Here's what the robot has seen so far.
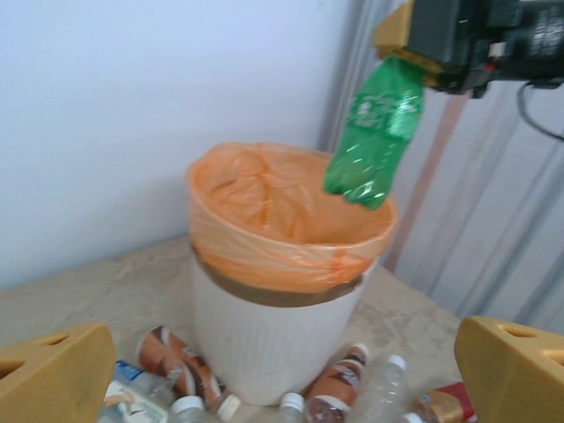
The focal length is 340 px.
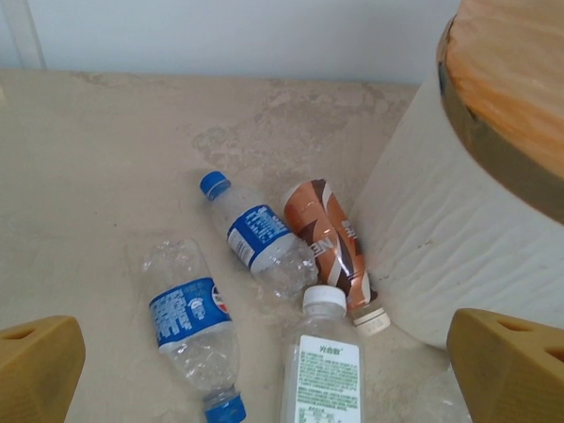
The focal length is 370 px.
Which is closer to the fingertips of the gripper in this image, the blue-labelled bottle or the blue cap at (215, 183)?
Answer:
the blue-labelled bottle
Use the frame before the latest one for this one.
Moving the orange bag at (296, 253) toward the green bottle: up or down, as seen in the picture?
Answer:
up
